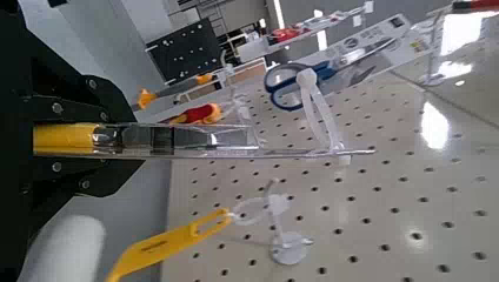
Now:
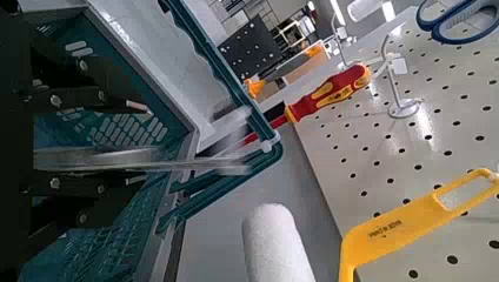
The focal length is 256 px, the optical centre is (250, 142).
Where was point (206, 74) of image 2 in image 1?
[140, 61]
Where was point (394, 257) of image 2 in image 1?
[190, 269]
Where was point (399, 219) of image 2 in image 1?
[166, 240]
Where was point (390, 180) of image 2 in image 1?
[217, 204]
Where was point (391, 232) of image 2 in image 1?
[155, 249]
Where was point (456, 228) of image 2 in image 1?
[237, 249]
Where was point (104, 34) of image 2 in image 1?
out of view
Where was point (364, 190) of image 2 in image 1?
[196, 211]
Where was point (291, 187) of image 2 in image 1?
[153, 198]
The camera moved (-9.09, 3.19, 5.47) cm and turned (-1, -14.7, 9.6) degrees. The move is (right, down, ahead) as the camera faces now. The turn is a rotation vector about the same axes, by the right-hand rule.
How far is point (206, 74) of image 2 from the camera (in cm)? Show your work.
Same point in image 1: (140, 61)
Lens distortion: small
Corrected for the turn = (140, 61) rotated by (1, 14.7, -9.6) degrees = (200, 75)
Shift in x = 200 - 206 = -6 px, too small to triangulate
Estimated depth ≈ 348.3 cm
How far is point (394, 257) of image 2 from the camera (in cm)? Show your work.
Same point in image 1: (190, 269)
Lens distortion: small
Corrected for the turn = (190, 269) rotated by (1, 14.7, -9.6) degrees = (278, 264)
Shift in x = 278 - 394 = -116 px
Pixels from centre = 278 - 250 = 28 px
Depth = (focal length * move right - pixels from centre * move ahead) / shift = (256 * (-9.09) - 28 * 5.47) / (-116) = (-2327.04 - 153.16) / (-116) = -2480.2 / (-116) = 21.4 cm
